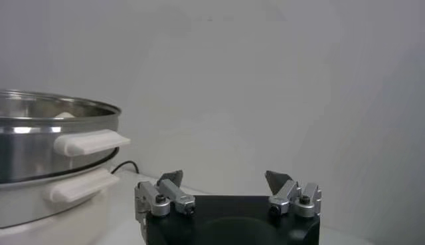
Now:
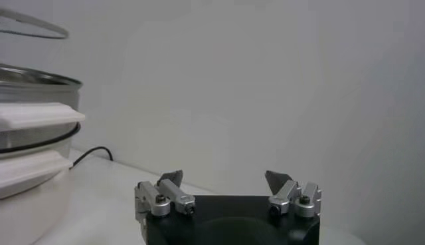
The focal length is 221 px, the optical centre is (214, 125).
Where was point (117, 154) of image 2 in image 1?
[142, 167]
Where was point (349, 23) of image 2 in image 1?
[351, 44]
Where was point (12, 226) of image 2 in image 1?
[74, 231]
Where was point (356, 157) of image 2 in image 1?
[365, 166]
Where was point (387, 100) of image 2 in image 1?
[391, 113]
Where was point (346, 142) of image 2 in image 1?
[355, 152]
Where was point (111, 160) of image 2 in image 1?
[137, 172]
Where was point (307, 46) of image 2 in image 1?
[313, 65]
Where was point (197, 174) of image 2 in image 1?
[216, 184]
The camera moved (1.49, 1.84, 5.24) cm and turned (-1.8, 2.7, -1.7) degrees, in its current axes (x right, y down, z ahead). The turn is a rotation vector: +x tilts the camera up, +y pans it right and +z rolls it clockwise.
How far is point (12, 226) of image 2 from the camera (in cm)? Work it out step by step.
In image 1: (74, 231)
Lens distortion: small
With the camera's turn undone = (74, 231) rotated by (1.8, -2.7, 1.7) degrees = (58, 221)
Disparity in x = 58 - 12 = 46 px
Pixels from centre = 58 - 214 = -156 px
Depth = (focal length * move right - pixels from centre * move ahead) / disparity = (221 * 1.49 - (-156) * 5.24) / 46 = (329.29 - (-817.44)) / 46 = 1146.73 / 46 = 24.9 cm
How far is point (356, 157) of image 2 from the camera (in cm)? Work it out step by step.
In image 1: (365, 166)
Lens distortion: small
With the camera's turn undone = (365, 166) rotated by (1.8, -2.7, 1.7) degrees = (348, 162)
Disparity in x = 348 - 356 = -8 px, too small to triangulate
Depth ~ 45.4 cm
